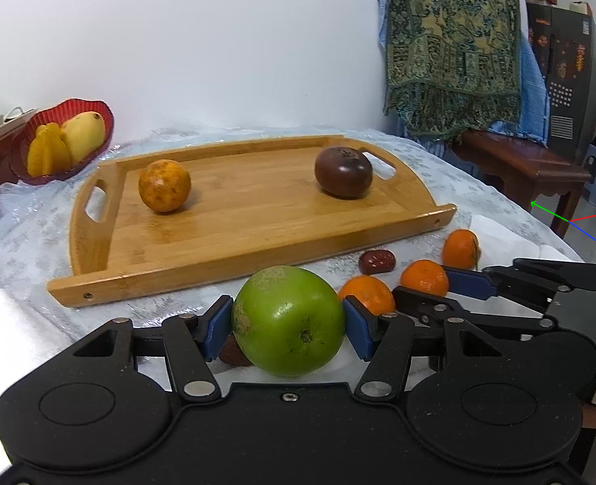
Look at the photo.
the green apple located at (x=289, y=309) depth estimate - 124 mm
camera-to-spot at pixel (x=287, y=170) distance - 374 mm
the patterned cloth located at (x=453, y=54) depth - 645 mm
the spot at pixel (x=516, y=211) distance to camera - 386 mm
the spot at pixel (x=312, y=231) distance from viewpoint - 235 mm
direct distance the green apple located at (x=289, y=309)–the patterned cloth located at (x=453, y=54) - 880 mm
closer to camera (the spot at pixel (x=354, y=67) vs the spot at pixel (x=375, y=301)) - the spot at pixel (x=375, y=301)
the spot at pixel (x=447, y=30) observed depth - 596 mm
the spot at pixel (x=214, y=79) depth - 615 mm
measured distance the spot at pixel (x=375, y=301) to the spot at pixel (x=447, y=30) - 821 mm
